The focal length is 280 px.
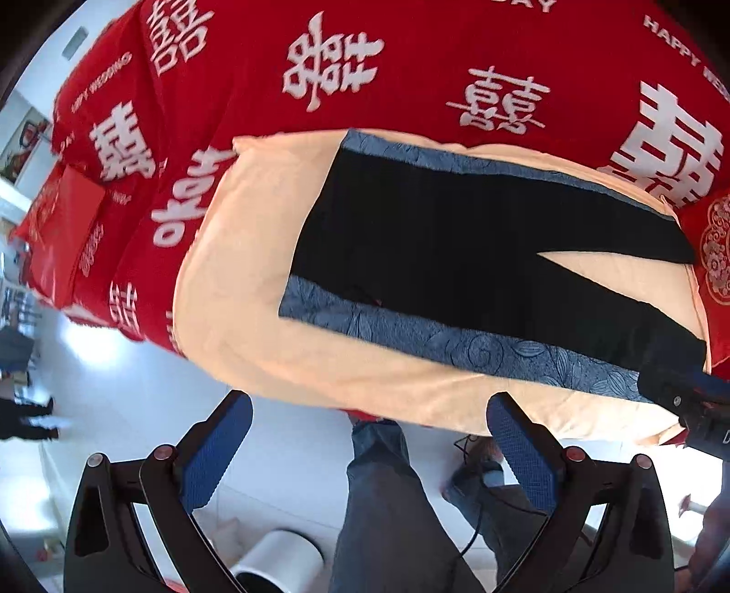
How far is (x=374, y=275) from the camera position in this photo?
1.277 feet

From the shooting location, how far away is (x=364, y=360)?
0.384 meters

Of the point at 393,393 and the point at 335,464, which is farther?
the point at 335,464

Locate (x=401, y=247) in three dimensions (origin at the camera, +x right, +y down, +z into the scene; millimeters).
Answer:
(54, -88, 399)

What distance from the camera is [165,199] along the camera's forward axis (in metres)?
0.547

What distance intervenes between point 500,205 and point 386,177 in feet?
0.653

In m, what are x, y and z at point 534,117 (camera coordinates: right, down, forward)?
(0.330, -0.371, 0.372)

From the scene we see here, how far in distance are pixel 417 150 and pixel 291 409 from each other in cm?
79.3

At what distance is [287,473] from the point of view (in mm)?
784

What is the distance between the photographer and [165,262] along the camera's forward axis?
0.484 metres

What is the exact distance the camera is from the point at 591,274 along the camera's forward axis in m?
0.343

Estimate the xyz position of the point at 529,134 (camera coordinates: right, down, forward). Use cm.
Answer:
(33.2, -35.0, 41.0)

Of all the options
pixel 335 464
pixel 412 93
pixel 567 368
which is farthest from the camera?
pixel 335 464

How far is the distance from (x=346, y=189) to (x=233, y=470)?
0.962 metres

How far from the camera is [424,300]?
0.373 m

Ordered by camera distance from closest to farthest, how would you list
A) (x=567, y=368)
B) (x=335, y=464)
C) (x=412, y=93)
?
1. (x=567, y=368)
2. (x=412, y=93)
3. (x=335, y=464)

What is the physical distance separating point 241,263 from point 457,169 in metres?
0.415

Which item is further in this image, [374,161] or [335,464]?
[335,464]

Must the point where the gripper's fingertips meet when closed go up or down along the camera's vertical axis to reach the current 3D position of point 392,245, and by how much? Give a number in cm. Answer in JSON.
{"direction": "up", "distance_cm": 12.7}

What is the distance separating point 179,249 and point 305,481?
2.509 feet

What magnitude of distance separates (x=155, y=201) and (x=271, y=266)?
47.7cm

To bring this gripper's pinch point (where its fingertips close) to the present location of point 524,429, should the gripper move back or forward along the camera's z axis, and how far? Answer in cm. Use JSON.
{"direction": "back", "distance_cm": 4.5}

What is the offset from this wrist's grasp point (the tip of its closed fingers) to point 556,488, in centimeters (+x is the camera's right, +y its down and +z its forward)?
(5.8, 1.9, -7.4)

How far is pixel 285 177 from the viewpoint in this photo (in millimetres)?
486

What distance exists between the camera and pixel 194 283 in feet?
1.460

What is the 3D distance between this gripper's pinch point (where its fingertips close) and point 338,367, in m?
0.267
